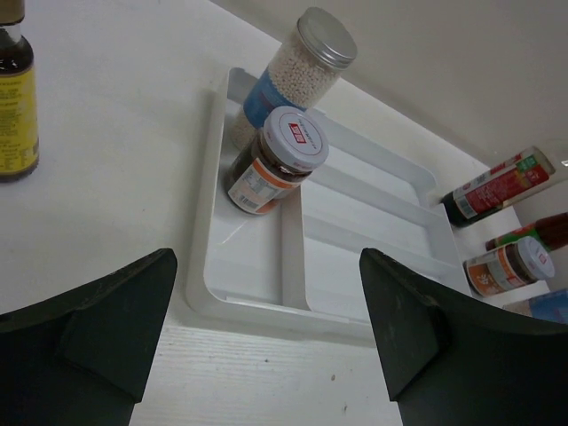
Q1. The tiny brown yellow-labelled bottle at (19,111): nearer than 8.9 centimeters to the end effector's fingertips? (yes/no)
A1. no

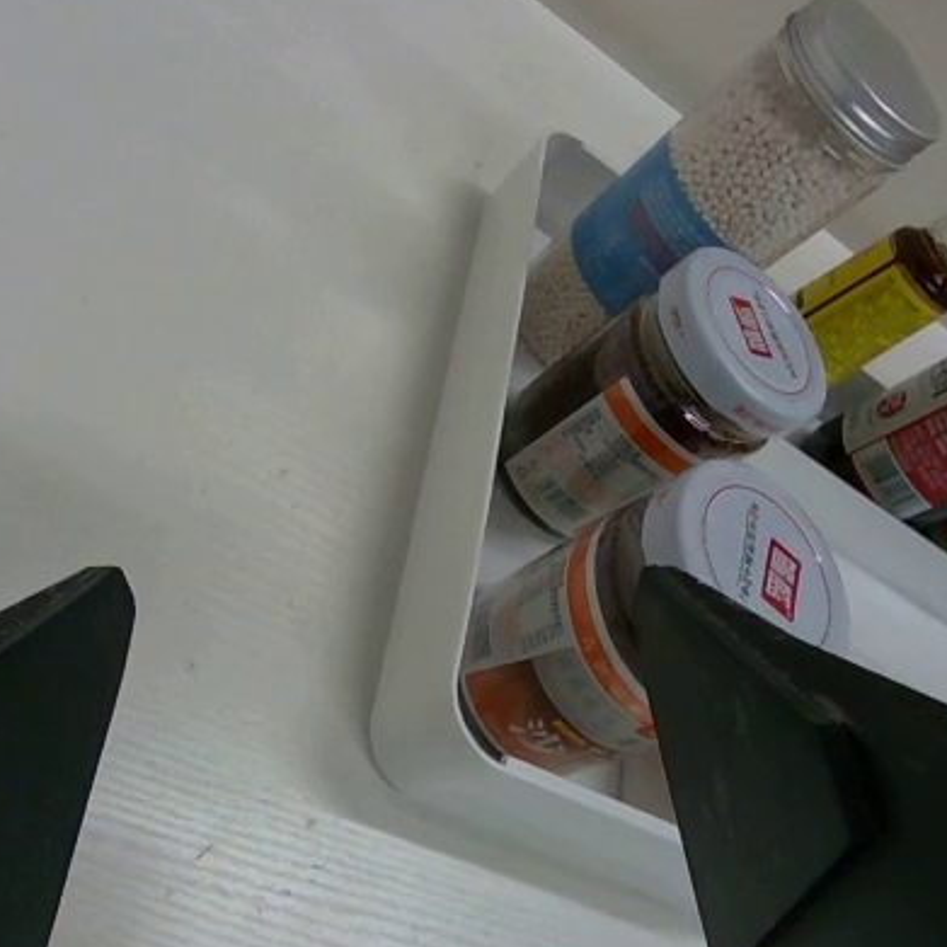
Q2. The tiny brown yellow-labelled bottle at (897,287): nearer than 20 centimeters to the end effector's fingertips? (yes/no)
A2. no

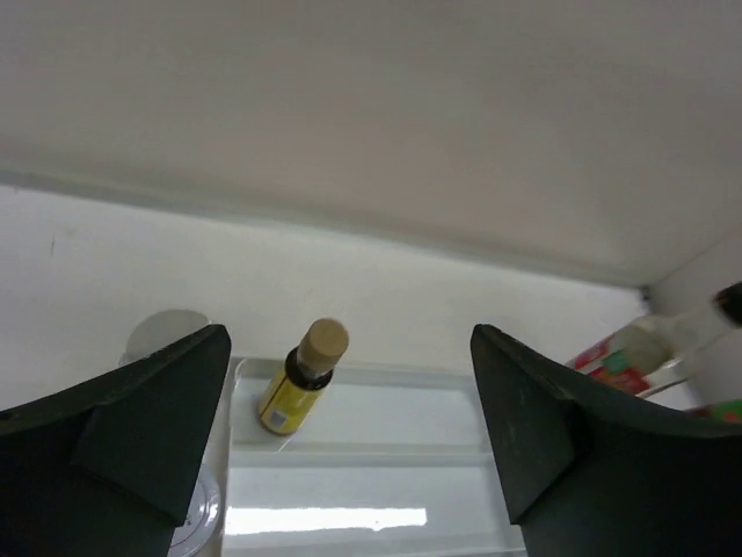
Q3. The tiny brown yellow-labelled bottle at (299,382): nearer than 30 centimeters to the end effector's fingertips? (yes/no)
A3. yes

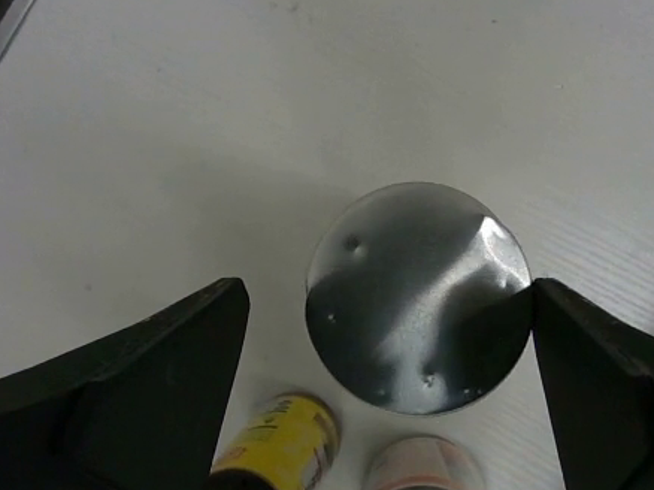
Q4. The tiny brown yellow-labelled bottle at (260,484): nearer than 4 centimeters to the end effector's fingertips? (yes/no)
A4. no

